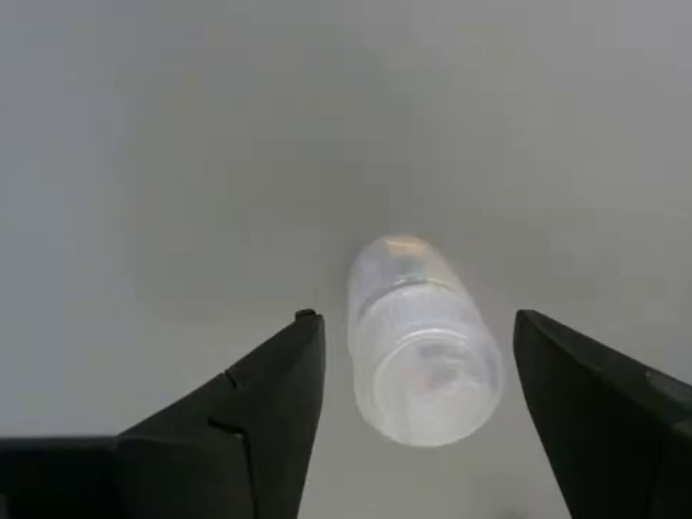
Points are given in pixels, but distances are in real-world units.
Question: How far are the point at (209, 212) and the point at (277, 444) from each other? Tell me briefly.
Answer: It's about 8.9 cm.

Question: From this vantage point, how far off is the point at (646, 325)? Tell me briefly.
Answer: Close to 15.1 cm.

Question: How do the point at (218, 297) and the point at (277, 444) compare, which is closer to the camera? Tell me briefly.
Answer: The point at (277, 444), it seems.

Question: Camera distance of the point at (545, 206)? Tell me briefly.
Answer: The depth is 14.1 cm.

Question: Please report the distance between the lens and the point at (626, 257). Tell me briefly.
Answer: 14.5 cm or so.

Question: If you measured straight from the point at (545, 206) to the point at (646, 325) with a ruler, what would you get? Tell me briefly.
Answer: roughly 5.7 cm

